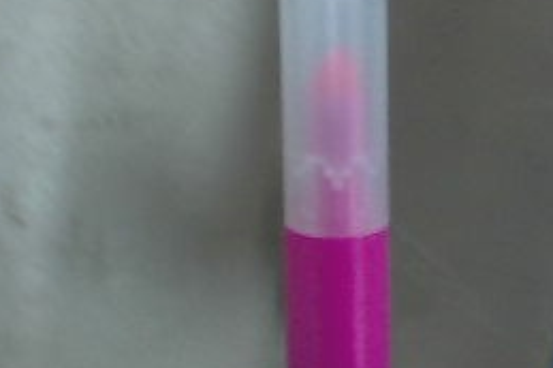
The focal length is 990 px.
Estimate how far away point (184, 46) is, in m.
0.19
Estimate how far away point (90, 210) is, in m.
0.20
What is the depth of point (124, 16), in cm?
19.0
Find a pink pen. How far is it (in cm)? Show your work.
Position in the image: (332, 24)
Endpoints: (290, 293), (388, 292)
Span in pixels = sqrt((388 - 290)^2 + (293 - 292)^2) = 98 px
Real span ≈ 1.4 cm
Distance from the camera = focal length * real span / span in pixels = 990 * 1.4 / 98 = 14.1 cm
